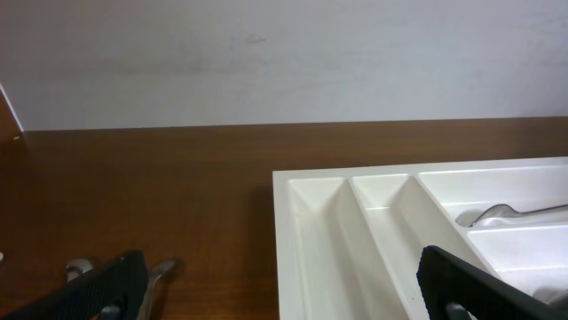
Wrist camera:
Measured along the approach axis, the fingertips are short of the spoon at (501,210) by 22.5 cm.
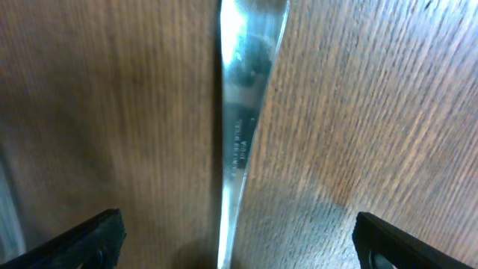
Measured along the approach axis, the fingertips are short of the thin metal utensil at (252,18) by 1.1 cm.
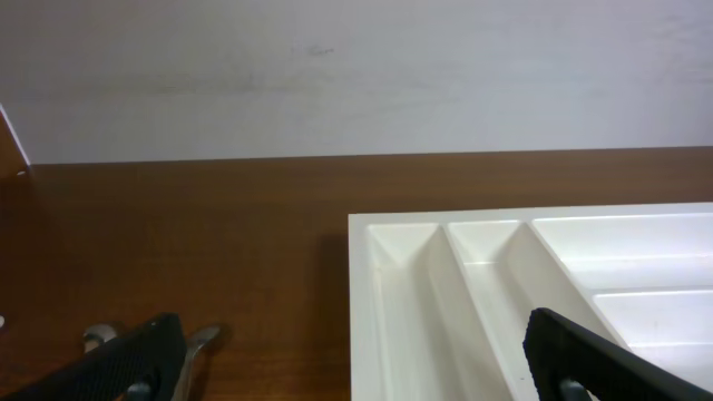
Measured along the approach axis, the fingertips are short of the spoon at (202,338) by 14.2 cm.
